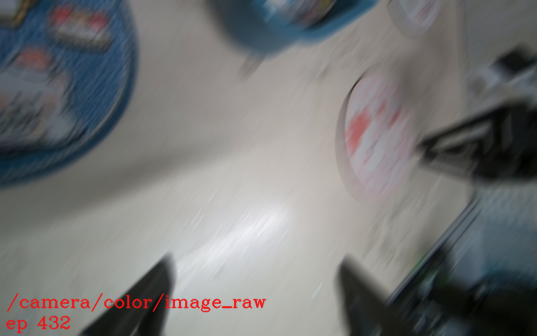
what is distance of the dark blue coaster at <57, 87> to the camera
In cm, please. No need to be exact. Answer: 12 cm.
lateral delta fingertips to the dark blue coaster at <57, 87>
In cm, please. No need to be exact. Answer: 13 cm left.
